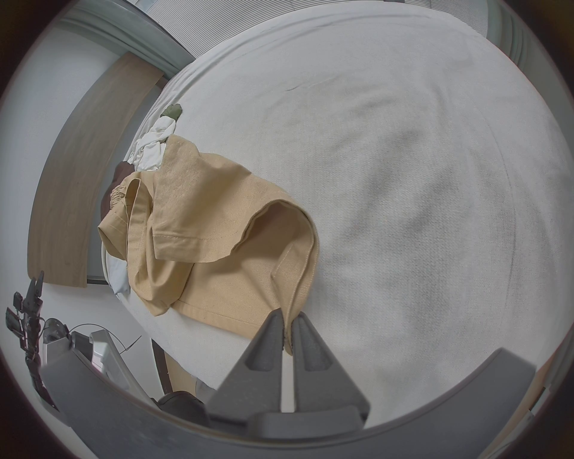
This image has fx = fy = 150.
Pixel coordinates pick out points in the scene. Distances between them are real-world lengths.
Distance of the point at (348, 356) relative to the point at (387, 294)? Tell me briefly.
Around 6.2 cm, point to point.

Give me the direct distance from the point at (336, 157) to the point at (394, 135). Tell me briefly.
~6.4 cm

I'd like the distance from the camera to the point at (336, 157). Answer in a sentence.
It's roughly 13.9 cm from the lens.

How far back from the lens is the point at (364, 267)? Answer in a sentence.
That's 11.0 cm.

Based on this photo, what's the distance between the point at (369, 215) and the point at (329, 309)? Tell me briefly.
Roughly 8.3 cm in a straight line.

